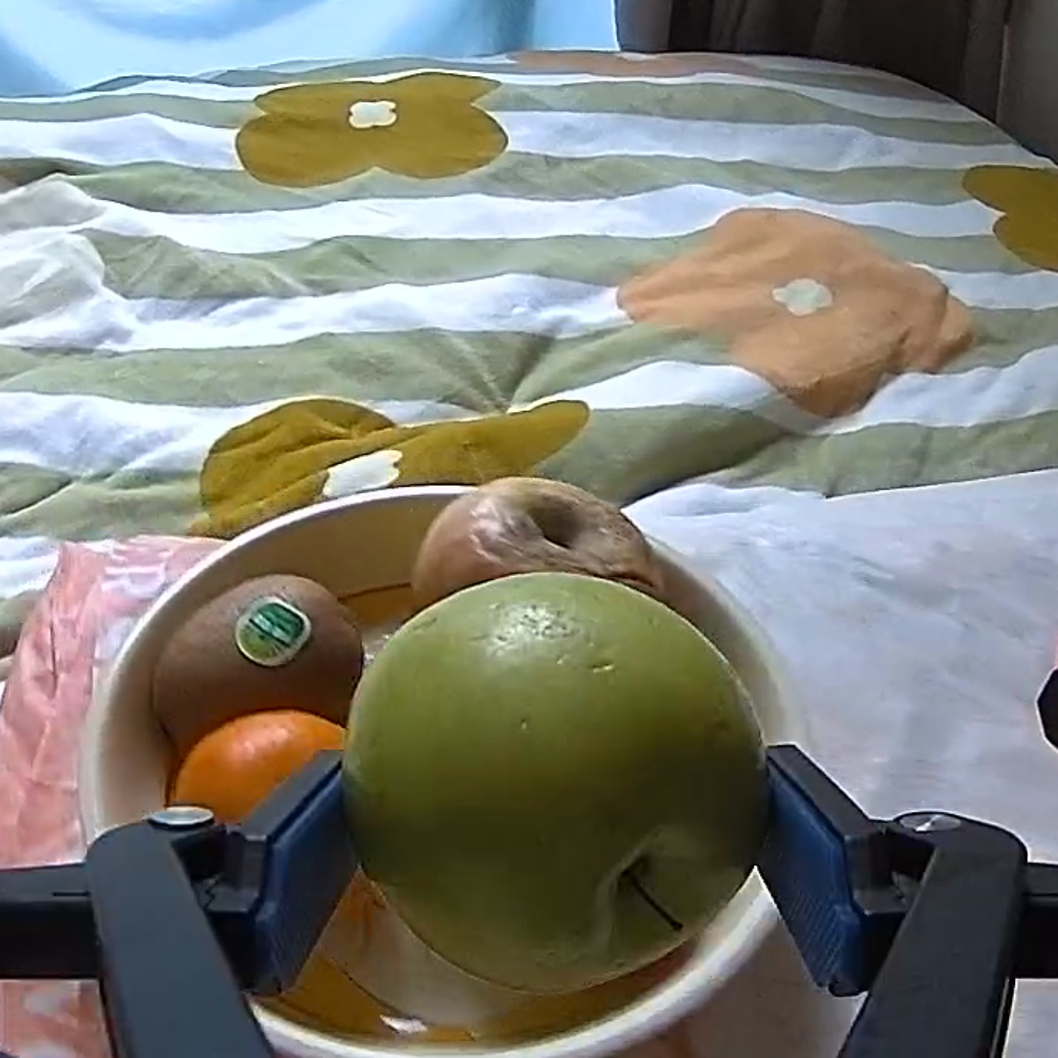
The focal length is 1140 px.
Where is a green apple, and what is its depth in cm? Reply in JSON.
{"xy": [551, 753], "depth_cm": 12.1}
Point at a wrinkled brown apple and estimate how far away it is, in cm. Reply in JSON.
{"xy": [509, 525], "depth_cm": 31.5}
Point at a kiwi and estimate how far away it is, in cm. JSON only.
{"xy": [272, 643], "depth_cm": 31.0}
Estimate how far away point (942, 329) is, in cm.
89.2
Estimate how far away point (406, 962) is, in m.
0.28
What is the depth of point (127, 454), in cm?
73.3
